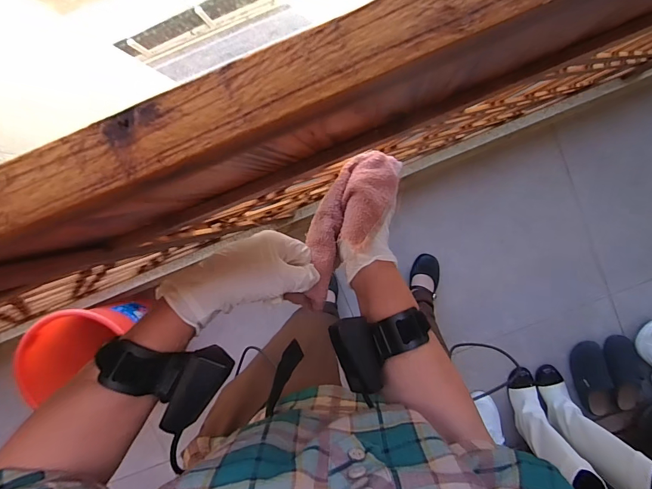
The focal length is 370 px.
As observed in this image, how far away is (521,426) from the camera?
3.597ft

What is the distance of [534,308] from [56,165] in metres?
1.347

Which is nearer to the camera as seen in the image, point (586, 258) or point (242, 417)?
point (242, 417)

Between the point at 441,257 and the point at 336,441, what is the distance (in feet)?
3.558

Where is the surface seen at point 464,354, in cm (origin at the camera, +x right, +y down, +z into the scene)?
(47.7, 37.6, 123.4)

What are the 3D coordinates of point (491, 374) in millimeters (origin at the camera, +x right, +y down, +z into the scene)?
(545, 427, 1178)

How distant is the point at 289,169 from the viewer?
31.2 cm

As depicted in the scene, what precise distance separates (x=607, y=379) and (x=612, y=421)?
0.140 metres

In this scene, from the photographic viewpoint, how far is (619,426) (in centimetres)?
111.4

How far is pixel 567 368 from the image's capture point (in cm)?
116.0

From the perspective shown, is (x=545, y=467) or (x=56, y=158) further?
(x=545, y=467)

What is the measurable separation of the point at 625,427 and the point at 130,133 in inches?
61.67

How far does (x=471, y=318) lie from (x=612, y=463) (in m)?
0.540

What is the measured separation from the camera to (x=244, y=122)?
14.1 cm

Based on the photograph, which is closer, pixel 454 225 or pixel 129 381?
pixel 129 381

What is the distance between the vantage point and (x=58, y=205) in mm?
154

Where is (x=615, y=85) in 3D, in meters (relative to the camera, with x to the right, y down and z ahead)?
(0.732, -0.402, 0.870)

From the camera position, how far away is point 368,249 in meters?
0.361

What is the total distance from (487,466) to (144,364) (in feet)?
0.908

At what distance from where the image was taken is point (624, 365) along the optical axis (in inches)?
43.08

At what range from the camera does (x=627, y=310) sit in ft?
3.655

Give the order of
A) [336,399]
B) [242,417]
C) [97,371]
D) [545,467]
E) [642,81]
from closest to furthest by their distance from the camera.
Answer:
[545,467] → [97,371] → [336,399] → [242,417] → [642,81]

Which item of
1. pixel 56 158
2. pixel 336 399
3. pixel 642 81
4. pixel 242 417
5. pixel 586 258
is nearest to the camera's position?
pixel 56 158
